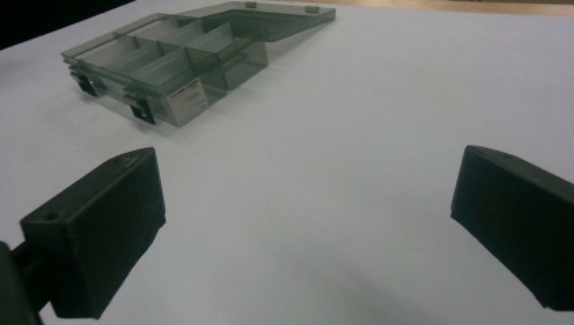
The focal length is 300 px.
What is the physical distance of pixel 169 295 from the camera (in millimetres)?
147

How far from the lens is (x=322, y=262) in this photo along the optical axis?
0.486 feet

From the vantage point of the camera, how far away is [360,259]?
146mm

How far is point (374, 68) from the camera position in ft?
0.922

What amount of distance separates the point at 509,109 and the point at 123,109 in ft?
1.106

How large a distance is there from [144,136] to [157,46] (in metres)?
0.114

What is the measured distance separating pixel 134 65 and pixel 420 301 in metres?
0.316

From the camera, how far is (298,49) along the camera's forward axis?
0.338 metres

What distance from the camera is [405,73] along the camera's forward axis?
0.871ft

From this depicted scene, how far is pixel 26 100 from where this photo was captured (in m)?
0.351

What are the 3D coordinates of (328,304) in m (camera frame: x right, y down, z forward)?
(0.019, 0.064, 0.133)

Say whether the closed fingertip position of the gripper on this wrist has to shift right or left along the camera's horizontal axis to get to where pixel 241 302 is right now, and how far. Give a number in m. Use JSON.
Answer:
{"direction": "left", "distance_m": 0.030}

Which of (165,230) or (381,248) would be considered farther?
(165,230)

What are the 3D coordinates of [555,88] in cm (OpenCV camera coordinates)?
(19.9, -5.4, 21.6)

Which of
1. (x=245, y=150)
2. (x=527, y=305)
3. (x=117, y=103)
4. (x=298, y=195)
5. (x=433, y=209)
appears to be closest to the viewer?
(x=527, y=305)

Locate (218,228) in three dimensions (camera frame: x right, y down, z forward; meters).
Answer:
(-0.040, 0.039, 0.173)

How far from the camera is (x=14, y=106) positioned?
0.343 meters

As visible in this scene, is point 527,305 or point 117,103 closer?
point 527,305

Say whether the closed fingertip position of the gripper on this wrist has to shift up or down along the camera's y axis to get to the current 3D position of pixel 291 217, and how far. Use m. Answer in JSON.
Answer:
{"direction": "down", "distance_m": 0.025}

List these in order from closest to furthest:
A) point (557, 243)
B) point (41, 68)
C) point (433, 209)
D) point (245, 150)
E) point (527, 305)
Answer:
point (557, 243) < point (527, 305) < point (433, 209) < point (245, 150) < point (41, 68)

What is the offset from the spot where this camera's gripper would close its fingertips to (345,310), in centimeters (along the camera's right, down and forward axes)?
(1.8, 5.9, 1.8)

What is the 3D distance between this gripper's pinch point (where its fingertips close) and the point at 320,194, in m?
0.070

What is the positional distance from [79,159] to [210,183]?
13.1cm

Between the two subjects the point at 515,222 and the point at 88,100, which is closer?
the point at 515,222

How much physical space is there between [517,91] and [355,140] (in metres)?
0.133

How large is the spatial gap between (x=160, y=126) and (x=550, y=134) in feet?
0.957

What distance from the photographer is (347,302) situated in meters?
0.133
